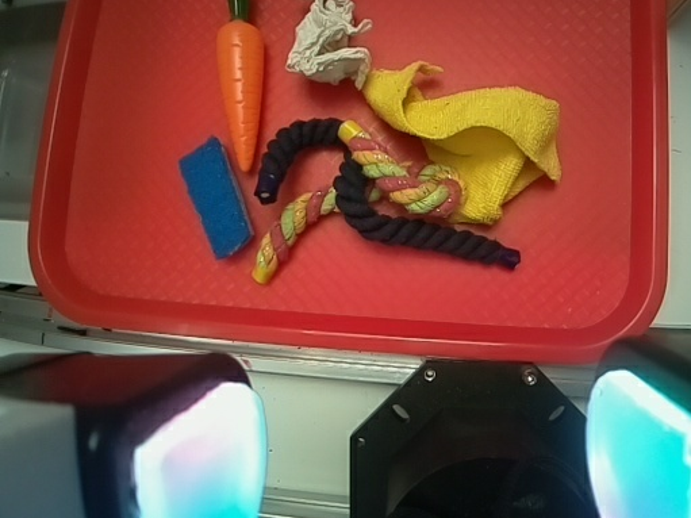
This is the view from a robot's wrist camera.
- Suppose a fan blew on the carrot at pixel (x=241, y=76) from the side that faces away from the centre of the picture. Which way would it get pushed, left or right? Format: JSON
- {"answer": "right"}
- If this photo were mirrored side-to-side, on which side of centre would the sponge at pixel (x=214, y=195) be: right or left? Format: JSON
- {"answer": "right"}
